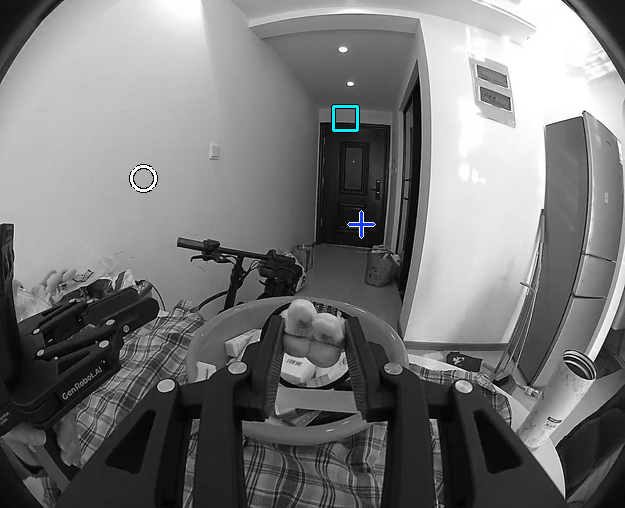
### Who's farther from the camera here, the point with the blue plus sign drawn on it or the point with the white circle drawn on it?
The point with the blue plus sign drawn on it

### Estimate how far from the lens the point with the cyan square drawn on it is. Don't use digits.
Twelve feet

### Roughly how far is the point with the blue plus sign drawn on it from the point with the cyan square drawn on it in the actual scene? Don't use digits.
Six feet

